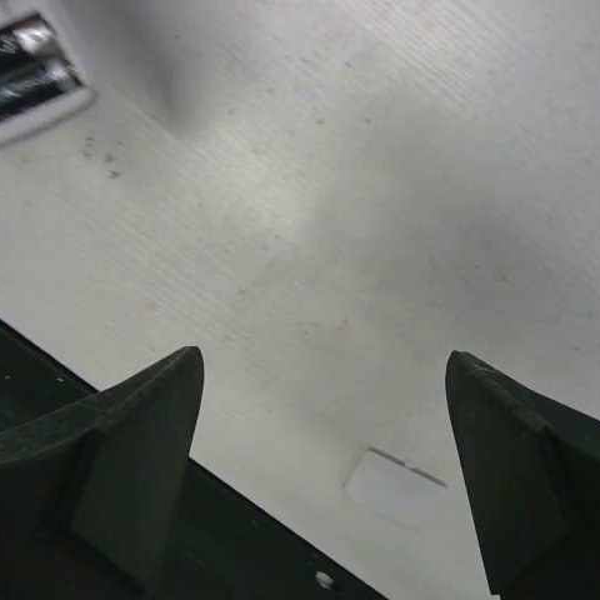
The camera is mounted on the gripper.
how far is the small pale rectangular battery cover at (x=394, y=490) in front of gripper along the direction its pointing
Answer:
About 0.013 m.
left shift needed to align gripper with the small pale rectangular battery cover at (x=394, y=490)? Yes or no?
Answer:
No.
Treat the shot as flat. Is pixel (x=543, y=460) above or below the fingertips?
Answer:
Below.
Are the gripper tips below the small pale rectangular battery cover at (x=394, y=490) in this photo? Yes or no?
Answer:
No.
